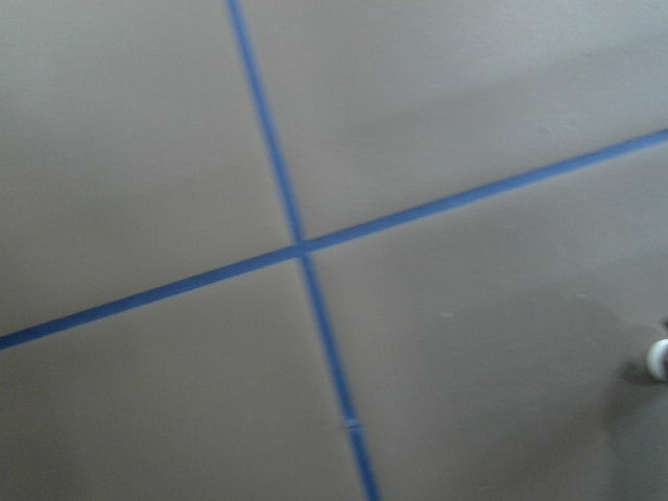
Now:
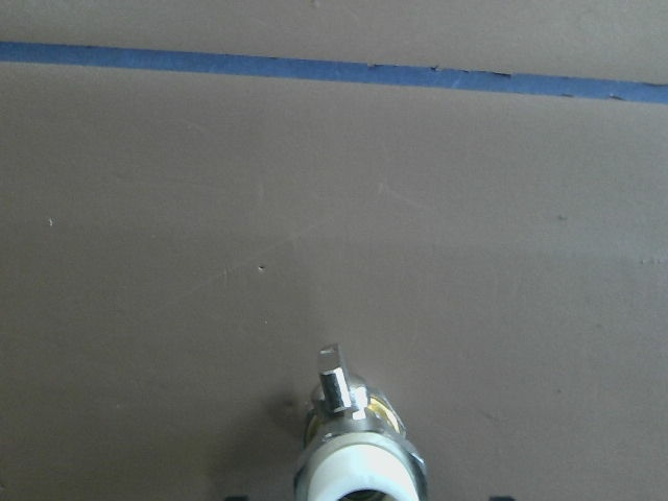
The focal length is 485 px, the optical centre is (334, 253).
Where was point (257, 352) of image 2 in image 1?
[601, 344]
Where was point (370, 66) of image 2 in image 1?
[591, 152]
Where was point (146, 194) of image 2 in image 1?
[496, 277]
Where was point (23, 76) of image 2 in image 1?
[393, 235]
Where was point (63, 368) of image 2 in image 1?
[492, 398]
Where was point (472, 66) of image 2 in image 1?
[649, 130]
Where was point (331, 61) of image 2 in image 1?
[568, 158]
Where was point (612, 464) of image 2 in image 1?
out of view
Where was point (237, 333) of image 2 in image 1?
[584, 338]
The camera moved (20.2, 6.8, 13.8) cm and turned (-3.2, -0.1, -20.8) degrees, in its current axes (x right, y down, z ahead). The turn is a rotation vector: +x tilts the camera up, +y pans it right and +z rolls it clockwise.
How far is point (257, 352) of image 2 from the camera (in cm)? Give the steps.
In image 1: (601, 344)
Lens distortion: small
Corrected for the turn = (601, 344) rotated by (3.2, 0.1, 20.8) degrees = (554, 404)
Parallax in x = 554 - 257 = 297 px
Pixels from centre = 554 - 334 = 220 px
Depth = (focal length * move right - pixels from centre * move ahead) / parallax = (485 * 20.2 - 220 * 13.8) / 297 = (9797 - 3036) / 297 = 6761 / 297 = 22.8 cm
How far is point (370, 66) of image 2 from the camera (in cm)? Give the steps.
In image 1: (591, 152)
Lens distortion: small
Corrected for the turn = (591, 152) rotated by (3.2, 0.1, 20.8) degrees = (618, 223)
Parallax in x = 618 - 370 = 248 px
Pixels from centre = 618 - 334 = 284 px
Depth = (focal length * move right - pixels from centre * move ahead) / parallax = (485 * 20.2 - 284 * 13.8) / 248 = (9797 - 3919.2) / 248 = 5877.8 / 248 = 23.7 cm
